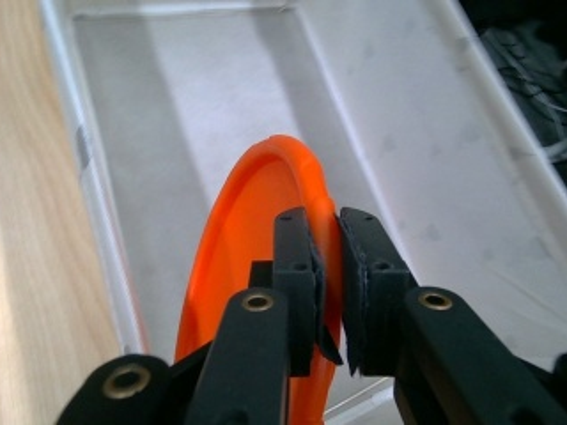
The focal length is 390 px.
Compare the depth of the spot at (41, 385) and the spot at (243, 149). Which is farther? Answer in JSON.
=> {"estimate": "spot at (243, 149)"}
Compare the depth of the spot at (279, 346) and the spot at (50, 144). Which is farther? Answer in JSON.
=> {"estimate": "spot at (50, 144)"}
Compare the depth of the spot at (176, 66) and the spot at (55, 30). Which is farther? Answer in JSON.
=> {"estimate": "spot at (176, 66)"}
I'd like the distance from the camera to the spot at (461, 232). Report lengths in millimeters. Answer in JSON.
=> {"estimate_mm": 343}
